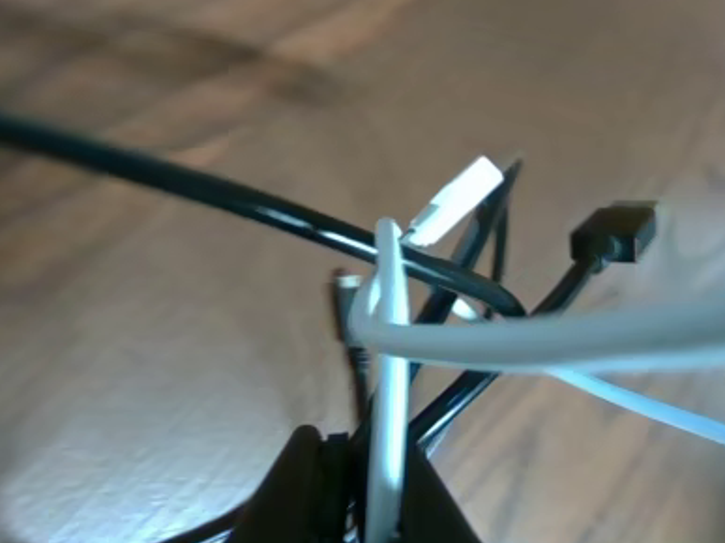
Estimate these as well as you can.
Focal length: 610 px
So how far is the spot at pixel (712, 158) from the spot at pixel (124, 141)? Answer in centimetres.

35.4

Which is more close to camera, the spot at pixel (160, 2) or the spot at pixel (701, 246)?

spot at pixel (160, 2)

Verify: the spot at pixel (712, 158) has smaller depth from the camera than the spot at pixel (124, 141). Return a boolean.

False

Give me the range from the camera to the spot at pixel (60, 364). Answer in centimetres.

18.4

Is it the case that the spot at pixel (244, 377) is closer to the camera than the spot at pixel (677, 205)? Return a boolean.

True

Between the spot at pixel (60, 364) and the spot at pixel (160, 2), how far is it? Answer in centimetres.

12.7

